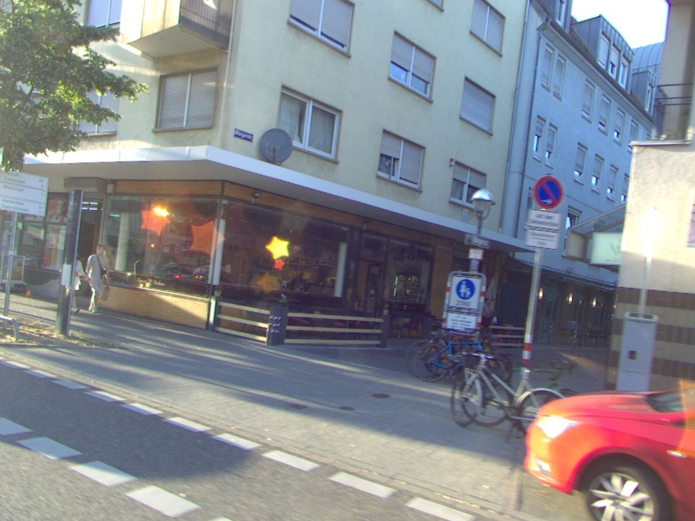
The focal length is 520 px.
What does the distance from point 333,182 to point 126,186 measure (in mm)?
5892

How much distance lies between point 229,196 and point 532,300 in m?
16.6

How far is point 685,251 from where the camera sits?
7.75 meters

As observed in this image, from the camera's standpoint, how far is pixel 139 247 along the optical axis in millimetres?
16481

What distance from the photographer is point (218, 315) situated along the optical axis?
12.7 m

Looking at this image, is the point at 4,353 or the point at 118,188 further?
the point at 118,188

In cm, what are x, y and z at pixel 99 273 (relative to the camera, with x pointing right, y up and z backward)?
(-670, -36, -1407)

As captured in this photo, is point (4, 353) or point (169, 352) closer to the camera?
point (4, 353)

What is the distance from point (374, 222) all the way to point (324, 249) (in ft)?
17.8

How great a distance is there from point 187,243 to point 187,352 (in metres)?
8.77

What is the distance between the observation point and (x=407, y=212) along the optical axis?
14.9 m

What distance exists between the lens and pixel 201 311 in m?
12.8

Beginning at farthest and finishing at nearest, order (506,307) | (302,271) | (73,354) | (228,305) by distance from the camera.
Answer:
(506,307)
(302,271)
(228,305)
(73,354)

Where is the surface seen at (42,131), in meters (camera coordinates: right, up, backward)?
(-5.56, 2.25, -9.66)

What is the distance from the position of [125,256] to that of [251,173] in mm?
5877

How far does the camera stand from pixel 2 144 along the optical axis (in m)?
9.29

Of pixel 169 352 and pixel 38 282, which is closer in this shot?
pixel 169 352

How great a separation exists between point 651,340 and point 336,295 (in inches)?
386

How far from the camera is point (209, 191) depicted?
518 inches

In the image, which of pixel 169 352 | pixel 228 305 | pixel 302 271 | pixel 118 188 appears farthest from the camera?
pixel 302 271

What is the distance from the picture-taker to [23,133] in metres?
9.72

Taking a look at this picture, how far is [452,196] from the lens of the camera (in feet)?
64.6

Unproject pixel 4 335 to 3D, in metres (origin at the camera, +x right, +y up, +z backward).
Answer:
(-6.36, -1.36, -9.60)
